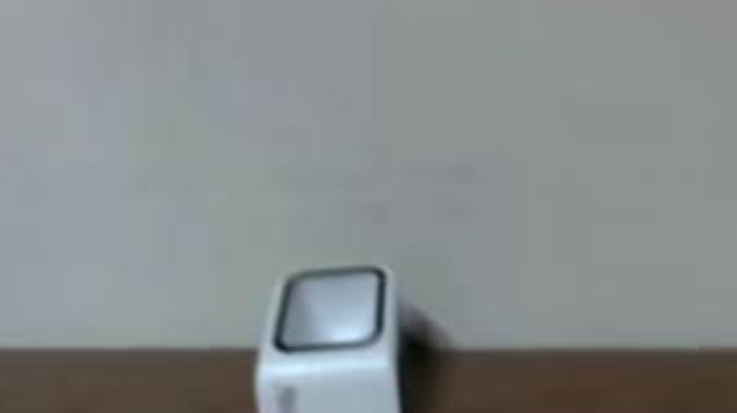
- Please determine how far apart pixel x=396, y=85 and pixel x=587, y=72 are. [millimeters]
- The distance is about 138 millimeters.
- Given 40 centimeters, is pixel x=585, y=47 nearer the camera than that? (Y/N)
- N
